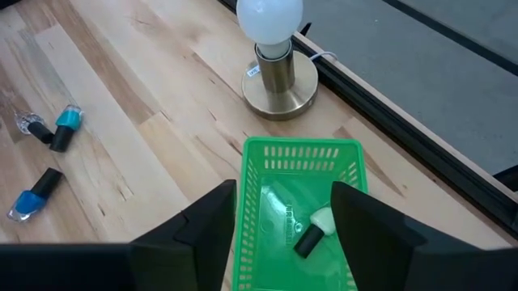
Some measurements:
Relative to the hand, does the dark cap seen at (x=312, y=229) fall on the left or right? Right
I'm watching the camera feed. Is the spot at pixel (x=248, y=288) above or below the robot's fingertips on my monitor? Below
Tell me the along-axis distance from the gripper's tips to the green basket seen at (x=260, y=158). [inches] 6.3 inches
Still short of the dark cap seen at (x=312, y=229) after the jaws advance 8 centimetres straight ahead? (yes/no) Yes
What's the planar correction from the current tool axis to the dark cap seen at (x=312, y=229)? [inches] 1.7 inches right, 4.5 inches down
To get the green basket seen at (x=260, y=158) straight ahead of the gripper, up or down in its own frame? Down
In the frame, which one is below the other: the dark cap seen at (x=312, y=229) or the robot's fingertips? The dark cap seen at (x=312, y=229)
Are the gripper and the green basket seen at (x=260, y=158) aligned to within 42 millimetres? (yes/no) No
